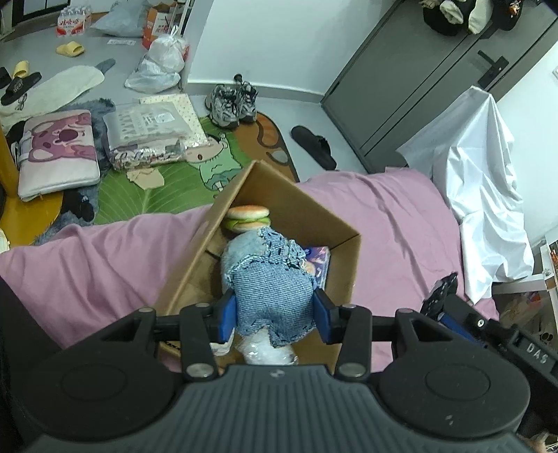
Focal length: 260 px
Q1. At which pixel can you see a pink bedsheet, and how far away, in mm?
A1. (x=393, y=216), 451 mm

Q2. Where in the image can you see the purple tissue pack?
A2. (x=319, y=259)

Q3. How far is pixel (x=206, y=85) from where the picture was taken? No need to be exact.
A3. About 1015 mm

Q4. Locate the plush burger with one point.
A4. (x=248, y=216)

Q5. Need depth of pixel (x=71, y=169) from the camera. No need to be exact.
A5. About 559 mm

